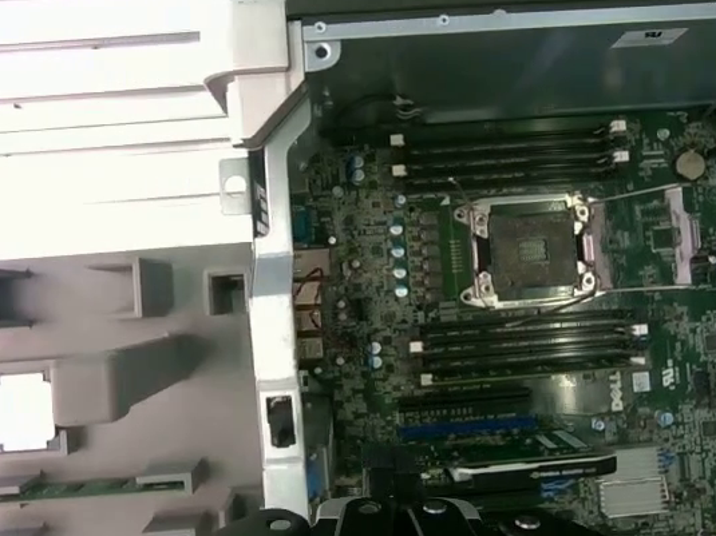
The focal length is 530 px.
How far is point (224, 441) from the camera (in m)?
0.36
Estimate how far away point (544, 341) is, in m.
0.36
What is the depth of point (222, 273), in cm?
33.2
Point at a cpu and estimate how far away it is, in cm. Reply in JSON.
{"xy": [22, 415], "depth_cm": 34.7}
